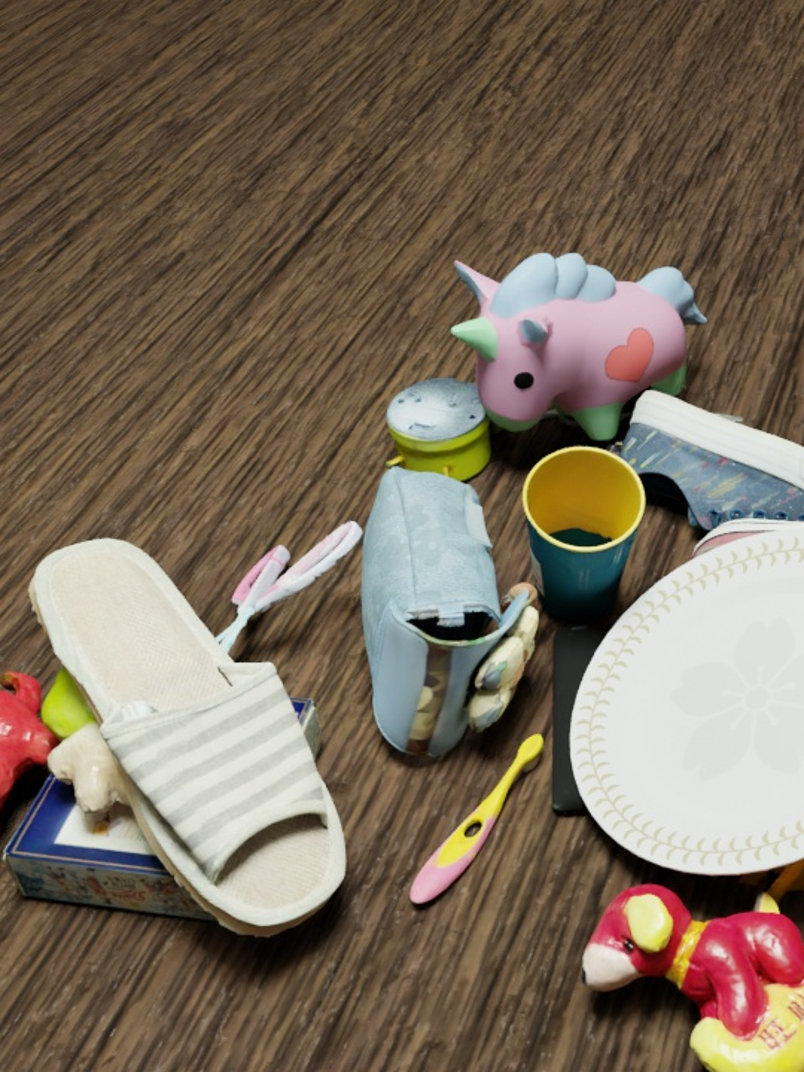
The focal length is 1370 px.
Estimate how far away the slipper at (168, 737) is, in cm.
78.8
